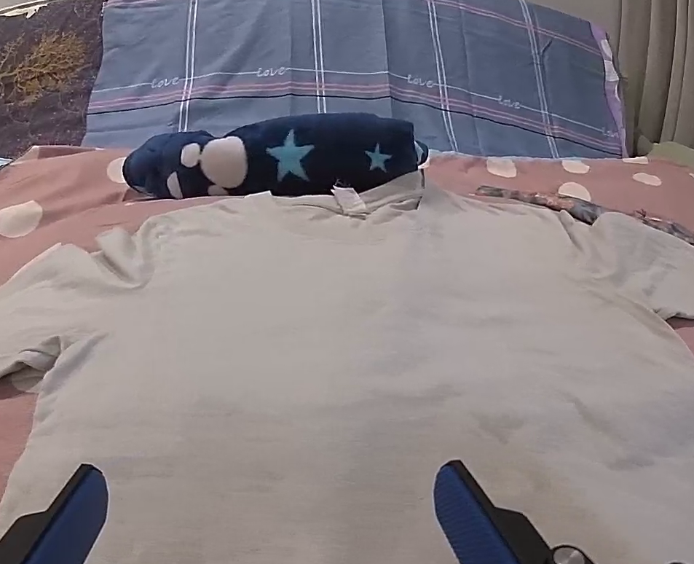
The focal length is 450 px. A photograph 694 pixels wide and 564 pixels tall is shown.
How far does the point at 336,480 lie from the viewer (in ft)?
0.59

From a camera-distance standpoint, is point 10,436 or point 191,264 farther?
point 191,264

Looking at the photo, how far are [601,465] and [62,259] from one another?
419 mm

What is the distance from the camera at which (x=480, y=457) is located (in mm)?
193

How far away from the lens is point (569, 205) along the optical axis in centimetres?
51.5

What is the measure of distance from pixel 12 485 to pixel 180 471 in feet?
0.28

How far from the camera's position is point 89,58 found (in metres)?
0.90

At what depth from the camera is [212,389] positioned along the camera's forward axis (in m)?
0.22

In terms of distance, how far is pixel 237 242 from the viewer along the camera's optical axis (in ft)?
1.20

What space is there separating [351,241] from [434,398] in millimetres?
181

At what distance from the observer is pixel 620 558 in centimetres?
14.7

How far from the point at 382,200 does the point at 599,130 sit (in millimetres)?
1060

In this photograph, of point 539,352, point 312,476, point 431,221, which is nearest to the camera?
point 312,476

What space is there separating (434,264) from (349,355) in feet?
0.44

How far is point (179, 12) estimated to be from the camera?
943 mm

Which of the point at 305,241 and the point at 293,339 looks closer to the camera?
the point at 293,339

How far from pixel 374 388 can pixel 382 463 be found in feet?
0.15

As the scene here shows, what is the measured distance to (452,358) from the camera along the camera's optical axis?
254mm

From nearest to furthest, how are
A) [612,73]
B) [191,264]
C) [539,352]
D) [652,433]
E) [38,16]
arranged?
[652,433] → [539,352] → [191,264] → [38,16] → [612,73]

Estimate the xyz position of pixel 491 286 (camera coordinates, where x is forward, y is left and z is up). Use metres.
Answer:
(0.331, -0.111, -0.001)

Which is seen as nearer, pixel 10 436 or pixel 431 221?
pixel 10 436

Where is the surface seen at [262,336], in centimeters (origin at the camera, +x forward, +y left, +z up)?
(26.0, 5.0, -3.2)

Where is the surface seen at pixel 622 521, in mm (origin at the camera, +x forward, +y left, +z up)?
(164, -139, -105)
